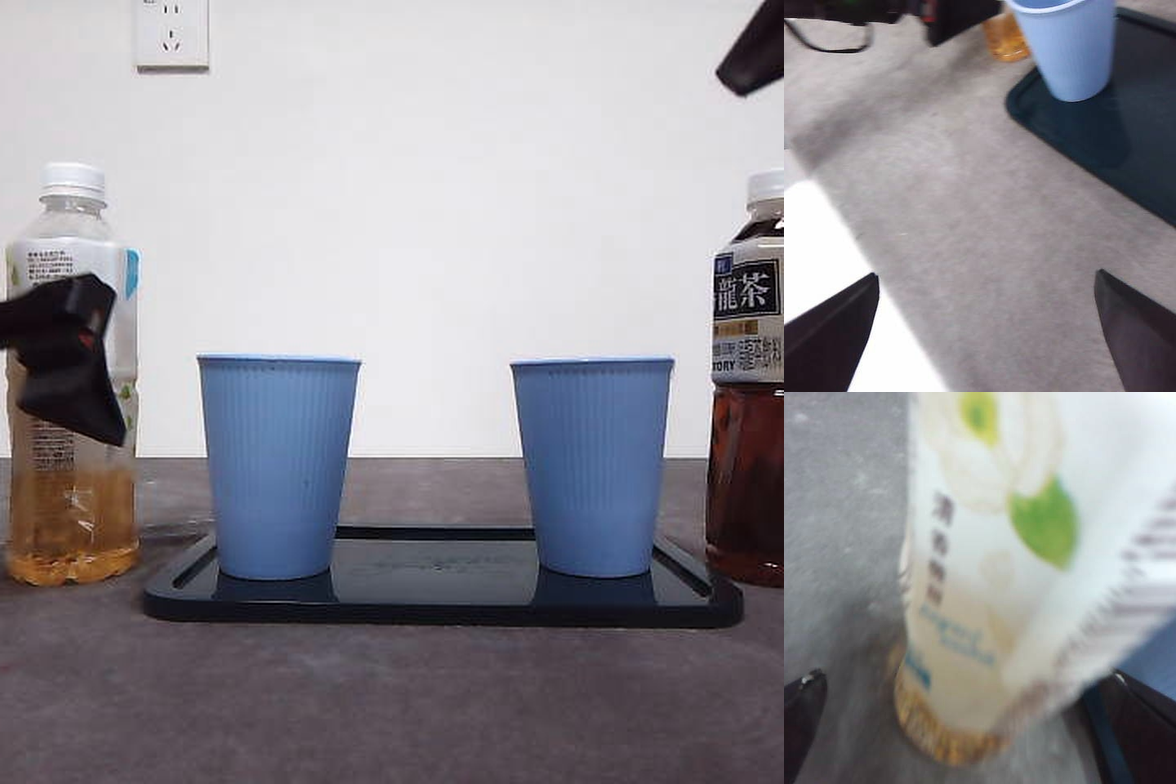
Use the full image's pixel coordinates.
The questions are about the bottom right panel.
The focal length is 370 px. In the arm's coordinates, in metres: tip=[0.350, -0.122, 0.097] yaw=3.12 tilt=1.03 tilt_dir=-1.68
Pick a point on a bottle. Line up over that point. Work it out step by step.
Bottle: at (1024, 580)
Going straight down, the gripper lands at: (947, 742)
Offset right in the image ≈ 0.001 m
Offset up in the image ≈ -0.012 m (as if seen from straight overhead; perspective puts the point's pixel above the landing spot)
Image right, in the arm's axes = (cos(yaw), sin(yaw)) = (cos(3.12), sin(3.12)) = (-1.000, 0.022)
Image up, in the arm's axes = (-sin(yaw), cos(yaw)) = (-0.022, -1.000)
Move = offset right * image right + offset up * image up = 0.001 * (-1.000, 0.022) + (-0.012) * (-0.022, -1.000) = (-0.001, 0.012) m
Target = tip + move = (0.350, -0.122) + (-0.001, 0.012) = (0.349, -0.110) m
Distance to move = sqrt((-0.001)^2 + 0.012^2) = 0.012 m
Lined up already (within 0.02 m)? 0.012 < 0.02, so yes
